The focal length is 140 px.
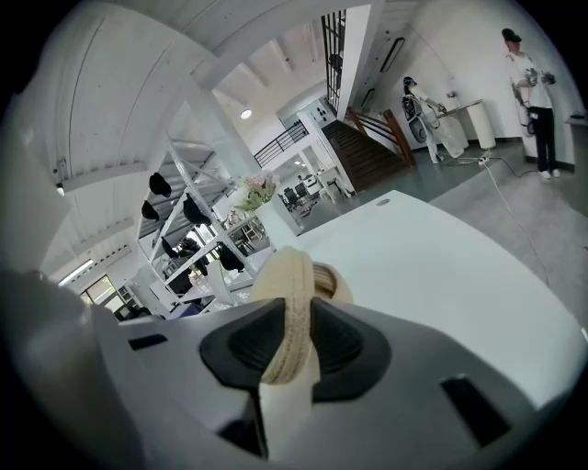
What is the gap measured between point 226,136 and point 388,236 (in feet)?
4.793

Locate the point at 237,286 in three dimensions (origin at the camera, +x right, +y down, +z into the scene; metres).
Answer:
(-0.550, 0.492, 1.150)

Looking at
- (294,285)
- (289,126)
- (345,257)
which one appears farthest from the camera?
(289,126)

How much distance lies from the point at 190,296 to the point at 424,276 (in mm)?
2323

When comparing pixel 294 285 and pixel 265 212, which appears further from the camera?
pixel 265 212

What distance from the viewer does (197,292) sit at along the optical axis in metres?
1.507

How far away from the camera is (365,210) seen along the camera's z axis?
54.6 centimetres

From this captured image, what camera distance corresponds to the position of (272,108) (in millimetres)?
4938

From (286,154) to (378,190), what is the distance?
476.6 centimetres

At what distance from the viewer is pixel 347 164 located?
2.607 metres

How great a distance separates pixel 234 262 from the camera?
931mm

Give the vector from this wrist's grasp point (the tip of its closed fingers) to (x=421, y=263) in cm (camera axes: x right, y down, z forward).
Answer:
(22.8, 0.4, 9.2)

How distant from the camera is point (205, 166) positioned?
1333 millimetres

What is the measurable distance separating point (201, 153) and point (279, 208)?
1.004 m

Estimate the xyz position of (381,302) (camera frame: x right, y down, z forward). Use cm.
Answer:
(13.5, 11.4, 19.2)

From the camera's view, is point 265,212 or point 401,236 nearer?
point 401,236

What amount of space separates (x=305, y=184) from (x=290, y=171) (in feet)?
3.057

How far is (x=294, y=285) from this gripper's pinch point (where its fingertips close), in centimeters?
1.1

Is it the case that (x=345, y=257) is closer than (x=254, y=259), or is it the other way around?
(x=345, y=257)

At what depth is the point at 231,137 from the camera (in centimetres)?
108.4

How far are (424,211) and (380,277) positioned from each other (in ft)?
0.811

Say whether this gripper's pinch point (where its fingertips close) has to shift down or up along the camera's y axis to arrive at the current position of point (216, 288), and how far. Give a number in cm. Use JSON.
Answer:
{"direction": "down", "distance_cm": 42.6}

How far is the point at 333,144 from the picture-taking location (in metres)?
2.504

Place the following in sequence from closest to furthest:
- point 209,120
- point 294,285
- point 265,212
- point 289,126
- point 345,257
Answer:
1. point 294,285
2. point 345,257
3. point 265,212
4. point 209,120
5. point 289,126

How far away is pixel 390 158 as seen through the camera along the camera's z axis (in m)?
2.638

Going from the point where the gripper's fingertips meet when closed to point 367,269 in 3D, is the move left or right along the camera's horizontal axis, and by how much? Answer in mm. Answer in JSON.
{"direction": "right", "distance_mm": 156}

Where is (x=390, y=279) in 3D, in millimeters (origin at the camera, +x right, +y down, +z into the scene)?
(167, 85, 217)
